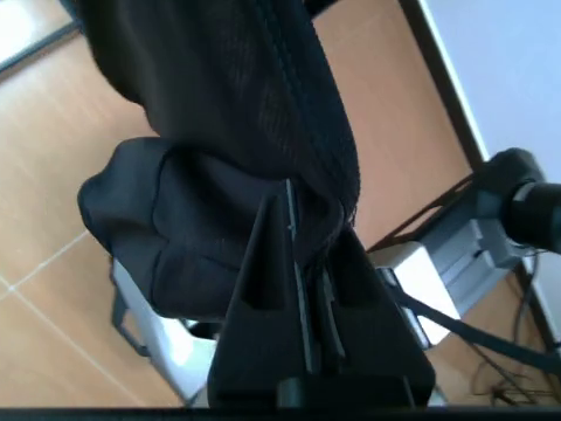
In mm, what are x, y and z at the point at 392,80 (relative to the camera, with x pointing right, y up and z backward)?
(414, 487, -1426)

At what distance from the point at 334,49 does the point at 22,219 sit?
43.59 inches

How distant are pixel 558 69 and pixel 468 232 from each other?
3.183 feet

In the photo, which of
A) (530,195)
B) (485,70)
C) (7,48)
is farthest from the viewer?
(485,70)

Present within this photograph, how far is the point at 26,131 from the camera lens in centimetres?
98.4

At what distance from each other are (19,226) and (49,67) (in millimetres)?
437

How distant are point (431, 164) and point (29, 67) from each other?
4.649ft

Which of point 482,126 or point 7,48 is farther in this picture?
point 482,126

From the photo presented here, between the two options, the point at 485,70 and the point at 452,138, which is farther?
the point at 452,138

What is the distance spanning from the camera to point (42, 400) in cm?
107.6

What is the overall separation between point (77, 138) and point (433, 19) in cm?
122.9

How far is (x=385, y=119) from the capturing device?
1.441 metres

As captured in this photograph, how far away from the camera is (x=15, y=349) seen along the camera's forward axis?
104.2 cm

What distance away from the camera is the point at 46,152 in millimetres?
1010

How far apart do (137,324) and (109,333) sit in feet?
0.576

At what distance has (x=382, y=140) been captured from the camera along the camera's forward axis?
1.451m

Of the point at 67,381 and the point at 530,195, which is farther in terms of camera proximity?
the point at 67,381

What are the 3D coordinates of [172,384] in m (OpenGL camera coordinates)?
(-0.297, -0.476, -1.029)

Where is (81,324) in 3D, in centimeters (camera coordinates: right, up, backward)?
(-59.1, -33.8, -110.3)

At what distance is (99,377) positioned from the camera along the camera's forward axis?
114.0 cm

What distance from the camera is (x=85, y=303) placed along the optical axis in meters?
1.101

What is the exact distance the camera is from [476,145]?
154.8 centimetres

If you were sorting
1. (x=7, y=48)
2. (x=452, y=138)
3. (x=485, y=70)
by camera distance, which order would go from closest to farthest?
(x=7, y=48)
(x=485, y=70)
(x=452, y=138)
